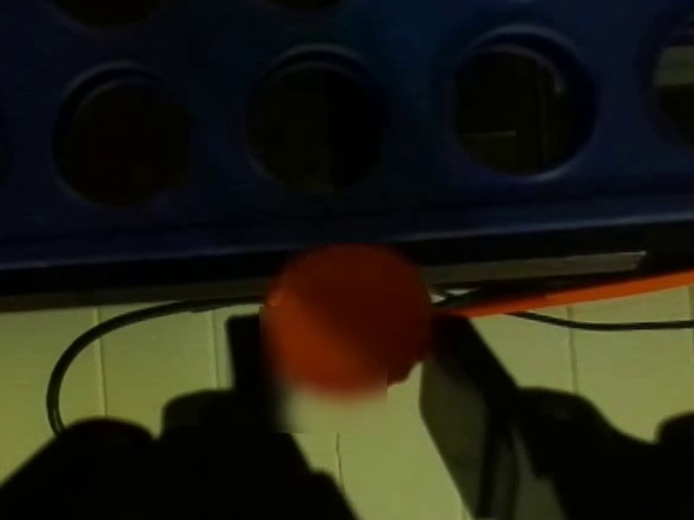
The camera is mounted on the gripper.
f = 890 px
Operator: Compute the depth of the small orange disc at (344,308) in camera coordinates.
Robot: 155 mm.
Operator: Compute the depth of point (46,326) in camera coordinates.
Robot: 608 mm.
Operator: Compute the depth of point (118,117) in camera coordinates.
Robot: 158 mm.
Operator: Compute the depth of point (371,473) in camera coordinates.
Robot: 625 mm.
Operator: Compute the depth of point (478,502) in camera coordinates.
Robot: 147 mm.
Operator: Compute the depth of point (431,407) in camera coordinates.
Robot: 171 mm.
